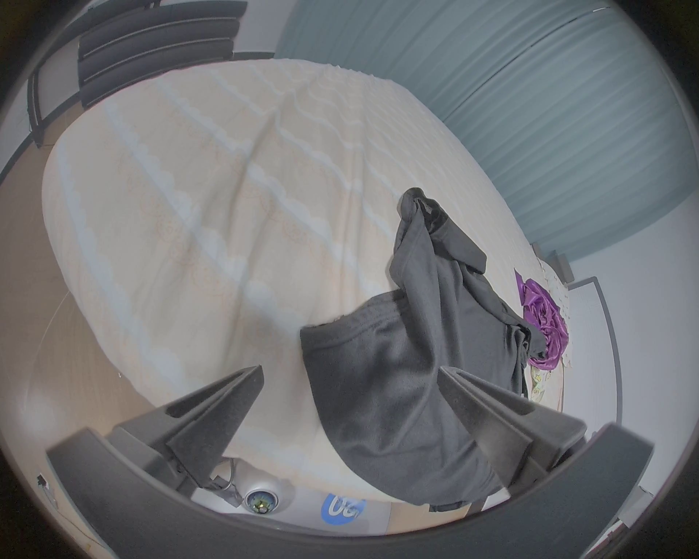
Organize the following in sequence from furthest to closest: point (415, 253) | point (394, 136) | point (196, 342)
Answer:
point (394, 136)
point (415, 253)
point (196, 342)

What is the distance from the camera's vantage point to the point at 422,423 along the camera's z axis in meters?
0.14

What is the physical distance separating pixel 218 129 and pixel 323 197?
134 millimetres

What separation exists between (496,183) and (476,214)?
1237 millimetres

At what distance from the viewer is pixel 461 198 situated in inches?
15.65

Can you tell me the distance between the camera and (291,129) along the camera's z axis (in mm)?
187

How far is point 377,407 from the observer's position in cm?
12.8

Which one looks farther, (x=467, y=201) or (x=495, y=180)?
(x=495, y=180)

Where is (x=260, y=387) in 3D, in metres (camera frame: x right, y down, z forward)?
(-0.047, 0.057, 0.087)

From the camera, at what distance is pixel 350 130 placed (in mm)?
247

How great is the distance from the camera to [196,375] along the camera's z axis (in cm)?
8.7

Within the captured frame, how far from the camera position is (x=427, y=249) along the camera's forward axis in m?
0.21

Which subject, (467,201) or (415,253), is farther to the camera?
(467,201)

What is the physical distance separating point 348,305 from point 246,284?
7.9 centimetres

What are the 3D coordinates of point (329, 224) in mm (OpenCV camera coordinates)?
(-17, -50, 168)

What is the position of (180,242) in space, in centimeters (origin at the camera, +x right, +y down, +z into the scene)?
(-11.2, -2.5, 10.0)

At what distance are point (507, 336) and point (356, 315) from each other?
351 millimetres

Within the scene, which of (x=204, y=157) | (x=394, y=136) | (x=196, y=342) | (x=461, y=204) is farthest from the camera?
(x=461, y=204)

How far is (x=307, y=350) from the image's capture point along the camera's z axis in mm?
120

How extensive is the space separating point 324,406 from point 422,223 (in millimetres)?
224

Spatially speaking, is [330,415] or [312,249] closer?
[330,415]

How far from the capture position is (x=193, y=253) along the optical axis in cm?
10.3

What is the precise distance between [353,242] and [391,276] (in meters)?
0.05
